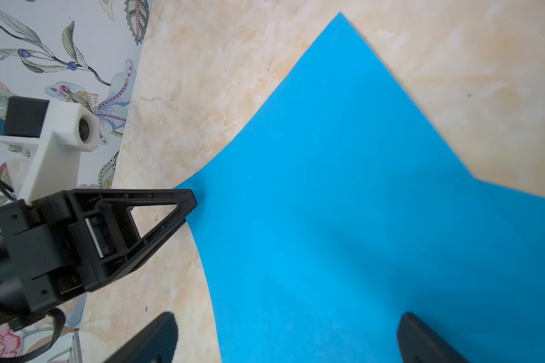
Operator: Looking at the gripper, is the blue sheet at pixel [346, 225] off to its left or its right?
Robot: Right, that's it.
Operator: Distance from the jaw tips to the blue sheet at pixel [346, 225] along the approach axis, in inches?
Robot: About 1.5 in along the axis.
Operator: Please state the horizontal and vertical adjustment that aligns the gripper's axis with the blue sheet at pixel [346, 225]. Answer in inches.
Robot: Shift 1.1 in right and 1.0 in up.
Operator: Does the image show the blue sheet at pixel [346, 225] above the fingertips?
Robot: Yes.
